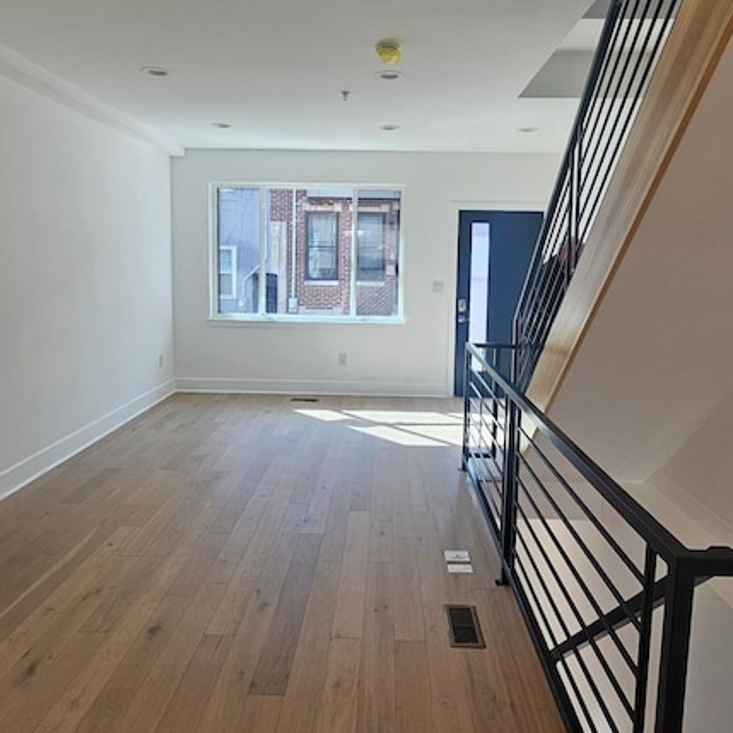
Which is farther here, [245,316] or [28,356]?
[245,316]

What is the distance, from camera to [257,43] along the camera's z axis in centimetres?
293

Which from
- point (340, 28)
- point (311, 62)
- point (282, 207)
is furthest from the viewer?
point (282, 207)

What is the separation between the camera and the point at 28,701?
1.98 meters

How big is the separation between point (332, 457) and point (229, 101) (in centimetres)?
265

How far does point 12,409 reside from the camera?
366 centimetres

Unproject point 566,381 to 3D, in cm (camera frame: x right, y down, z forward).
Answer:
(89, 6, 267)

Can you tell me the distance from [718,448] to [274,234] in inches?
186

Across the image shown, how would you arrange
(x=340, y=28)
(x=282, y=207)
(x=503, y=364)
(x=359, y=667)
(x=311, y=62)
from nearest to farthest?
(x=359, y=667)
(x=340, y=28)
(x=311, y=62)
(x=503, y=364)
(x=282, y=207)

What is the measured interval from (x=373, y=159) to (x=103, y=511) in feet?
14.0

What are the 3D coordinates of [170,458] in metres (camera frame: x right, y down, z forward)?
(-1.41, 0.65, 4.33)

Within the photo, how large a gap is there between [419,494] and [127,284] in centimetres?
319

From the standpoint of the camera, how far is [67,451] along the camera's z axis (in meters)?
4.30

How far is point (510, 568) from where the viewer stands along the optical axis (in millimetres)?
2660

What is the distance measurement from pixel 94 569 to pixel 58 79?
9.53ft

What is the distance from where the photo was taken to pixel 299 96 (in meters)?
3.94

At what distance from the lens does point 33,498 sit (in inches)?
142

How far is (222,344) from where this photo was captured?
642cm

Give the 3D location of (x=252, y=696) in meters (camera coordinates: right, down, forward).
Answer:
(-0.37, 1.06, 2.02)

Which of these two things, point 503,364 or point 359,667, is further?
point 503,364

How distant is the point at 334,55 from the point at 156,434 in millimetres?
3251

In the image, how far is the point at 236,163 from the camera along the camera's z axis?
6082 millimetres
